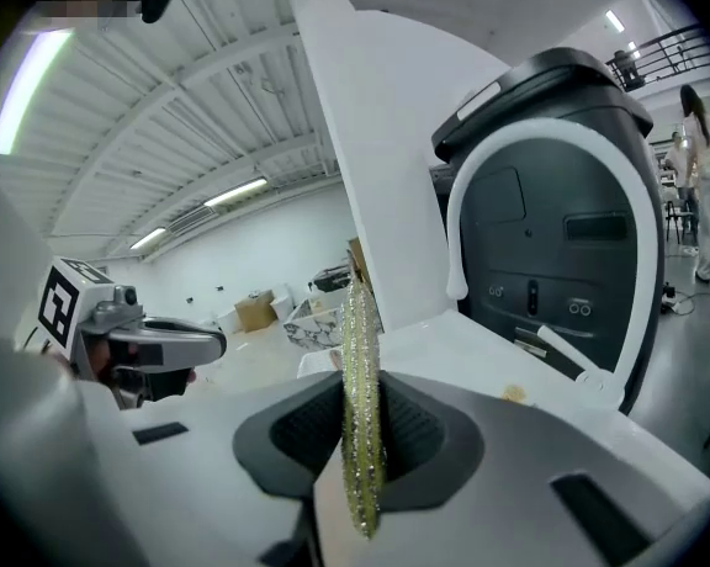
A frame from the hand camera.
Which is closest to the camera between point [222, 318] and point [517, 184]? -> point [517, 184]
Quick one: depth of point [274, 249]? -> 3.92 m
Which is closer to the camera if you compare point [390, 263] and point [248, 359]? -> point [390, 263]
What is the distance between the camera and point [247, 234]? -> 3.80 m
Depth reading at point [263, 233]? -> 3.83 m
How far is point [274, 249] to point [263, 233]? -> 0.44 m
